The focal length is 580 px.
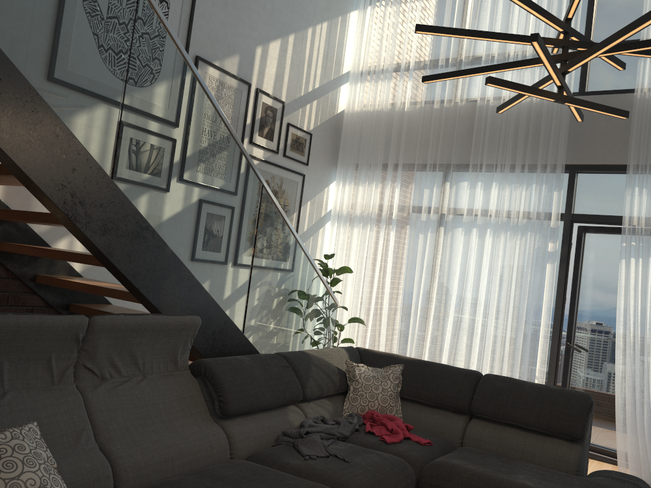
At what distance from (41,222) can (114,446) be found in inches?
43.7

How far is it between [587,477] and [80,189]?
283cm

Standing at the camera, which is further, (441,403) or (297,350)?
(297,350)

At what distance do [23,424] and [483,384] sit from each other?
2554mm

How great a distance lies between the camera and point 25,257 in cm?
348

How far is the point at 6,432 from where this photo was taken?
1.88m

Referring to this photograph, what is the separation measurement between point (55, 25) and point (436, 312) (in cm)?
403

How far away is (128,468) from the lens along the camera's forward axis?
7.31 ft

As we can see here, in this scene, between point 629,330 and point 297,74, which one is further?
point 297,74

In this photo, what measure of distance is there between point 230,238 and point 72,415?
4.40 feet

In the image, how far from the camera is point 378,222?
5.97 metres

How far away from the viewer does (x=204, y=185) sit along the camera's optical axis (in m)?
3.09

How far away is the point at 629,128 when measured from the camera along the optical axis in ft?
15.9

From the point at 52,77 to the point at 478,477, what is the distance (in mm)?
2596

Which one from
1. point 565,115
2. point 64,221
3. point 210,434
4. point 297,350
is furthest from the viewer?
point 565,115

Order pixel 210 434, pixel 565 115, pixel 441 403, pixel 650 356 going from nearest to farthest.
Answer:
pixel 210 434 < pixel 441 403 < pixel 650 356 < pixel 565 115

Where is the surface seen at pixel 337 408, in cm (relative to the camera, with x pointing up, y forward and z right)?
(-101, 355, 7)

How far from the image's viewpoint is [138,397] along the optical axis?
252 cm

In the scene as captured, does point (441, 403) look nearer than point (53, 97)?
No

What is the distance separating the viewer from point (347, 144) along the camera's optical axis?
6.12 m

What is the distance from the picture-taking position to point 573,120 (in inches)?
201

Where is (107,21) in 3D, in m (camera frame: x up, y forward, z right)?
(0.97, 2.52, -0.95)

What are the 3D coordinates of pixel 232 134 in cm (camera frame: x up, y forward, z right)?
(61, 323, -52)
